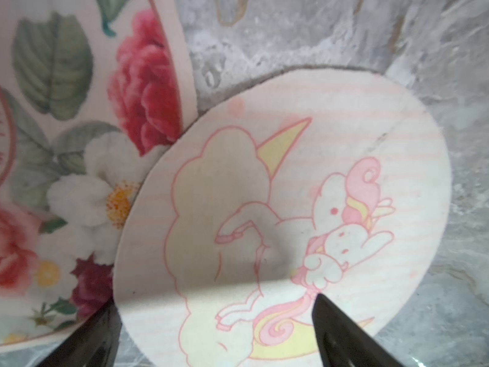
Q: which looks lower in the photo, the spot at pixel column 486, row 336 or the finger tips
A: the spot at pixel column 486, row 336
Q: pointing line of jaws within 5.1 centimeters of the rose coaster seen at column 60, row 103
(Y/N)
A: N
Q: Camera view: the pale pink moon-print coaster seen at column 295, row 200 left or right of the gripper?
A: right
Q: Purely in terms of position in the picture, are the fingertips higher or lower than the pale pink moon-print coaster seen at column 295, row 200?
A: lower
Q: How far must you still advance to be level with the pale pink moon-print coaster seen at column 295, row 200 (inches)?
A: 0.6
